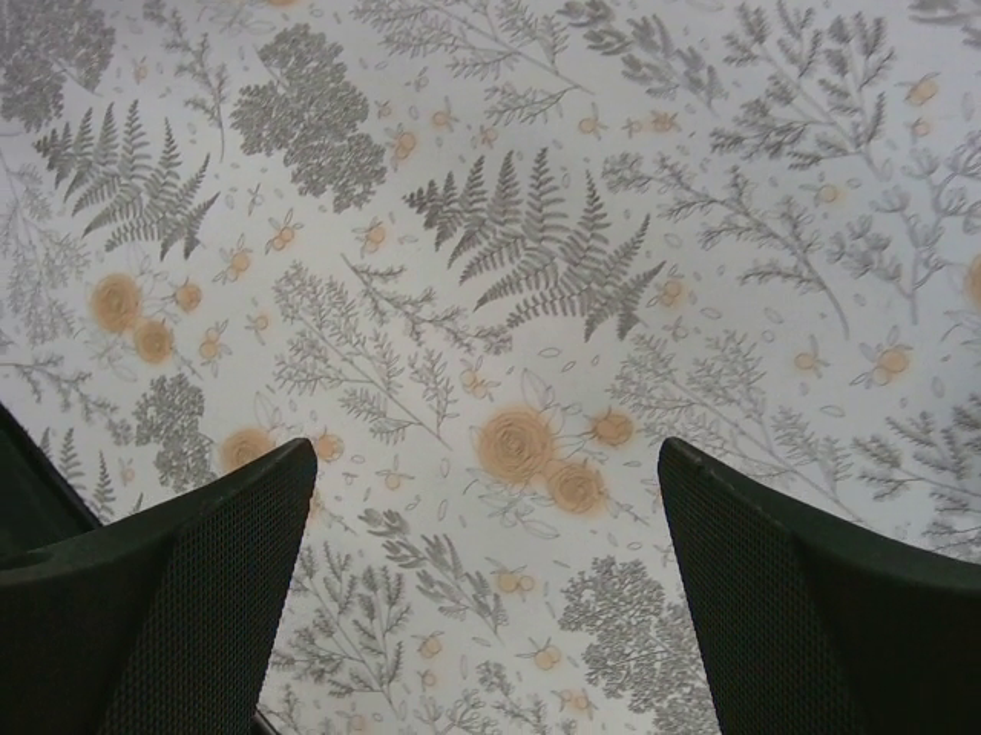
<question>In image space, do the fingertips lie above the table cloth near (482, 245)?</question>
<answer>no</answer>
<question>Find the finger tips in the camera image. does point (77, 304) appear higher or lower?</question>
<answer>higher</answer>
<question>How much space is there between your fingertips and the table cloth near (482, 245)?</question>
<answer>22.6cm</answer>
